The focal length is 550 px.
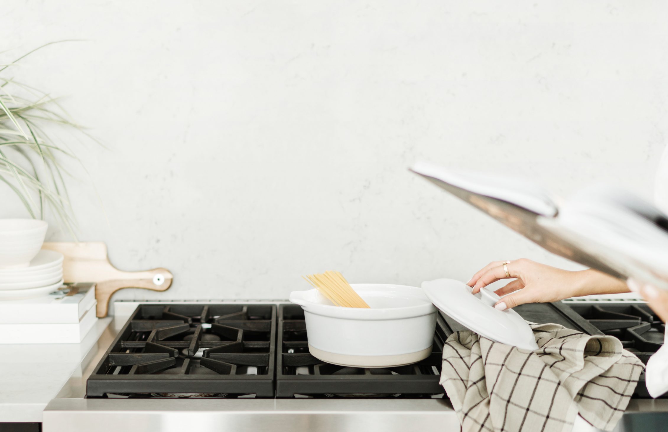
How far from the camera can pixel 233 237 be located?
135 centimetres

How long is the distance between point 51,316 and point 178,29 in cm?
70

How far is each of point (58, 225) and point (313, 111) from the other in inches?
26.5

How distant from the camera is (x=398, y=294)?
106 centimetres

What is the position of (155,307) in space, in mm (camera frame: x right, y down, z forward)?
(-410, 211, 1257)

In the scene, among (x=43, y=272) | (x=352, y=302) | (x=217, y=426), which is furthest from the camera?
(x=43, y=272)

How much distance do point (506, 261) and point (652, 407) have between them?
1.12 feet

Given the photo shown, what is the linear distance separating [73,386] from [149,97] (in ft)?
2.20

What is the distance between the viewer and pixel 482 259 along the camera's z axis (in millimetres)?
1391

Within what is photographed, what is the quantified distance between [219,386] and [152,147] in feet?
2.18

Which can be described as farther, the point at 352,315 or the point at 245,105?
the point at 245,105

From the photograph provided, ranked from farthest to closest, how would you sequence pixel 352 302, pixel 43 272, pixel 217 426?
pixel 43 272
pixel 352 302
pixel 217 426

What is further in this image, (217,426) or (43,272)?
(43,272)

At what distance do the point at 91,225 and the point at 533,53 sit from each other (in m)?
1.15

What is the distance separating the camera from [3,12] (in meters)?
1.24

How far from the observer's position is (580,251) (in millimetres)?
548

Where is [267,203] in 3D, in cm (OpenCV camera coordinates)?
(-16, -3, 134)

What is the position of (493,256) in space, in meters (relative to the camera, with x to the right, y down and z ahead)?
(0.41, 0.10, 1.39)

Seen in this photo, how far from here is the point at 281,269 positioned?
1.36 m

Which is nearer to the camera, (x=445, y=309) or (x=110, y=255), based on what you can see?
(x=445, y=309)

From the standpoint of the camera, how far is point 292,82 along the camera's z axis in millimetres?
1303

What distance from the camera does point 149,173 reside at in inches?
51.7

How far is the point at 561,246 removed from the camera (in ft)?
1.90
